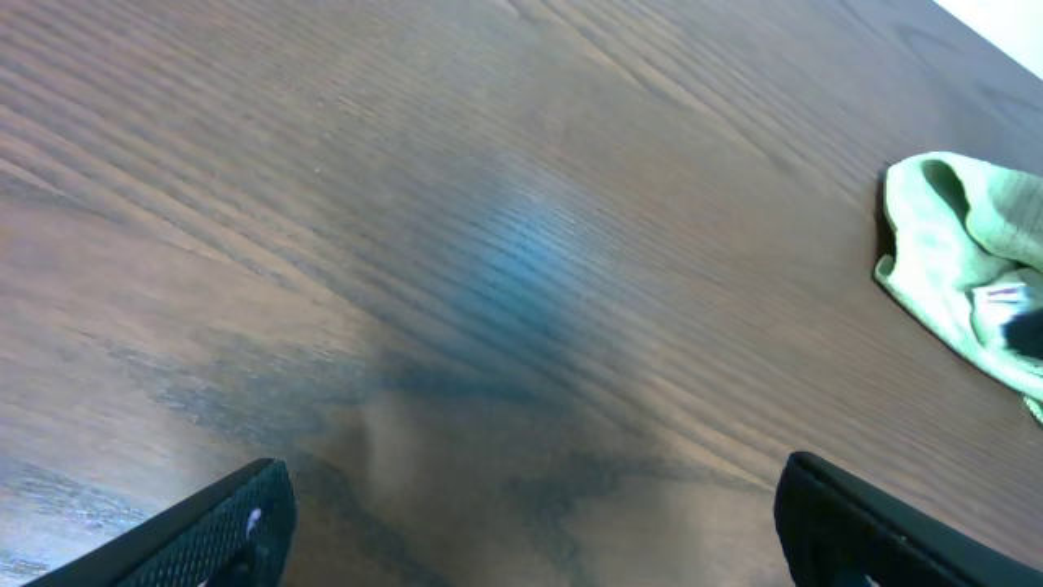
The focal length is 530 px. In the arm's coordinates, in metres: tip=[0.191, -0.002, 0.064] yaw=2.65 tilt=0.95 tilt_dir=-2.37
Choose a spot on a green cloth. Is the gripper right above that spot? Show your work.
Green cloth: at (962, 203)
Where the gripper would land: (418, 503)
Gap right in the image ≈ 0.336 m
Gap up in the image ≈ 0.191 m
Image right, in the arm's axes = (cos(yaw), sin(yaw)) = (cos(2.65), sin(2.65)) = (-0.882, 0.472)
Image up, in the arm's axes = (-sin(yaw), cos(yaw)) = (-0.472, -0.882)
Move = gap right · image right + gap up · image up = 0.336 · (-0.882, 0.472) + 0.191 · (-0.472, -0.882) = (-0.387, -0.010) m
Target = tip + move = (0.191, -0.002) + (-0.387, -0.010) = (-0.196, -0.012) m
Distance to move = √((-0.387)² + (-0.010)²) = 0.387 m
Lined up (within 0.02 m)? 0.387 ≥ 0.02, so no
